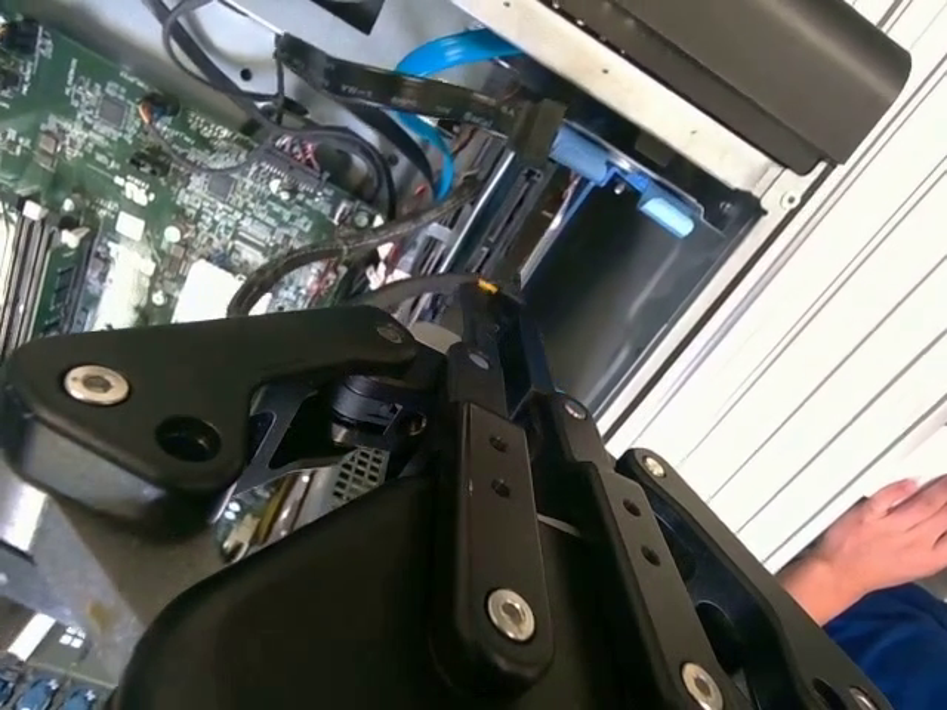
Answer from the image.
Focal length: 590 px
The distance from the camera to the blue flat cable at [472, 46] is 15 cm.
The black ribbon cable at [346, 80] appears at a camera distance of 13 cm.
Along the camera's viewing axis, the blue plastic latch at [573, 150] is 16 cm out.
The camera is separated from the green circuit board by 32 cm.
